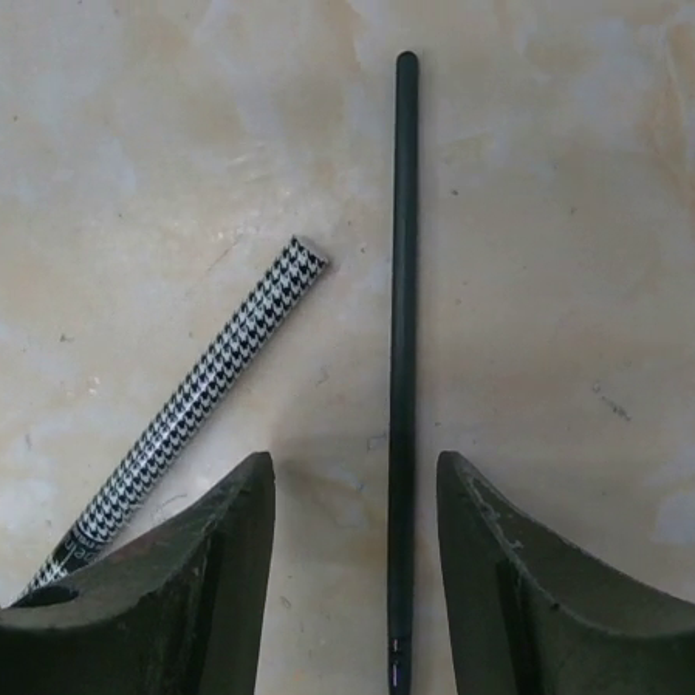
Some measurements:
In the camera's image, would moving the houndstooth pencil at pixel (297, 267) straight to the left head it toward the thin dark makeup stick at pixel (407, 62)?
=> no
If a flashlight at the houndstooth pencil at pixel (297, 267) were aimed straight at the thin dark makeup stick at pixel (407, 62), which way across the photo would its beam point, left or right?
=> right
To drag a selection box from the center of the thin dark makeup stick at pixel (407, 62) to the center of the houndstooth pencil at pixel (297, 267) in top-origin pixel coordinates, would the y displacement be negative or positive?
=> positive
